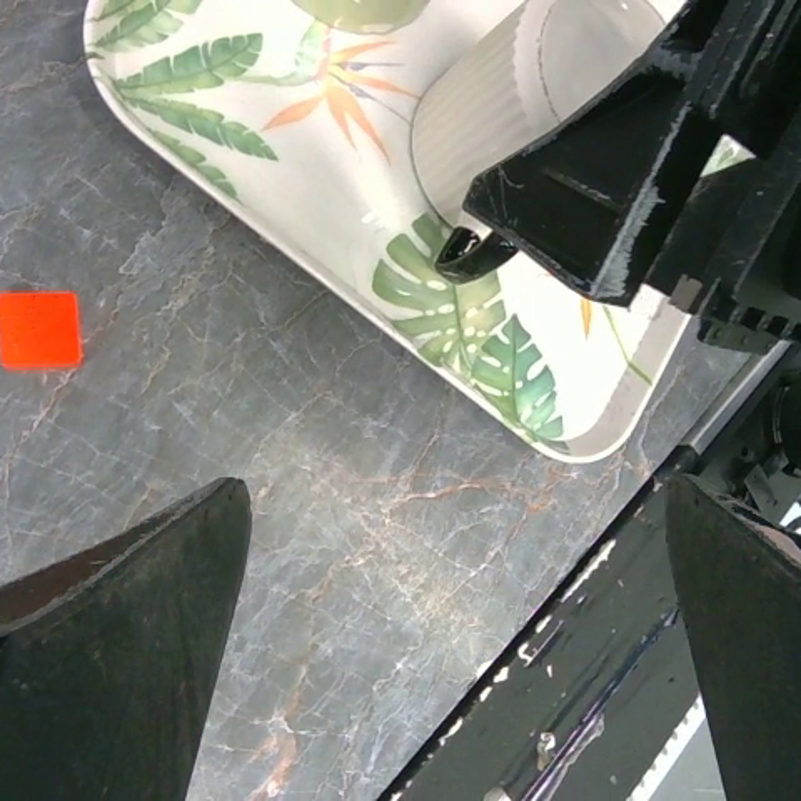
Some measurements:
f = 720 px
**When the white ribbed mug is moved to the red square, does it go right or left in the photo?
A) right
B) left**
B

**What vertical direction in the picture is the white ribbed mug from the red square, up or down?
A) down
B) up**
B

